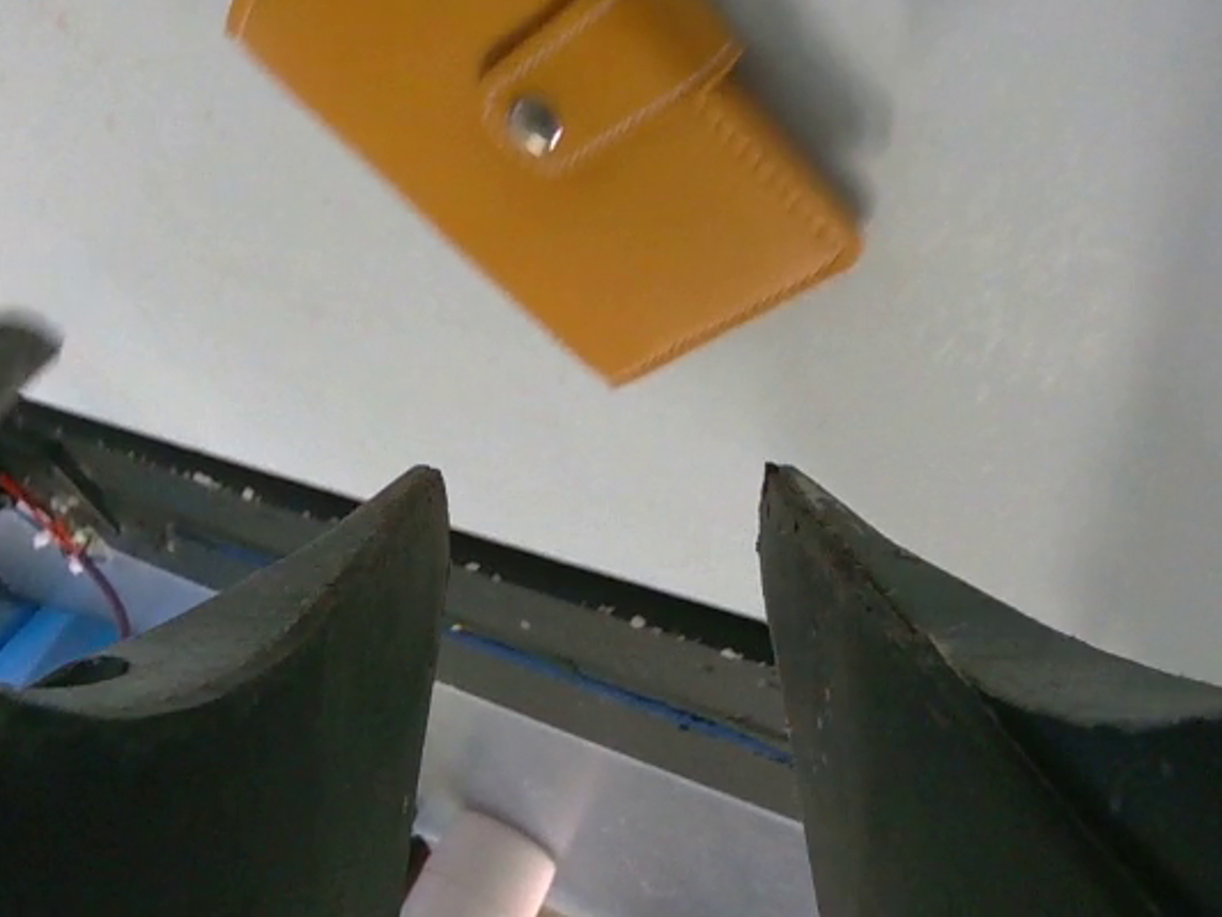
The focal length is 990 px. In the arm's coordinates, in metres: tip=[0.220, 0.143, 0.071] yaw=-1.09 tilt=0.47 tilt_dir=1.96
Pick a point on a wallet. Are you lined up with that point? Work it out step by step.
Wallet: pixel (506, 49)
Spot straight below the gripper: (725, 285)
Gap right in the image ~ -0.040 m
Gap up in the image ~ 0.040 m
Image right, in the arm's axes = (cos(yaw), sin(yaw)) = (cos(-1.09), sin(-1.09)) = (0.462, -0.887)
Image up, in the arm's axes = (-sin(yaw), cos(yaw)) = (0.887, 0.462)
Move = gap right * image right + gap up * image up = -0.040 * (0.462, -0.887) + 0.040 * (0.887, 0.462) = (0.017, 0.054) m
Target = tip + move = (0.220, 0.143) + (0.017, 0.054) = (0.237, 0.197) m
Distance to move = sqrt(0.017**2 + 0.054**2) = 0.057 m
Lined up (within 0.02 m)? 0.057 >= 0.02, so no
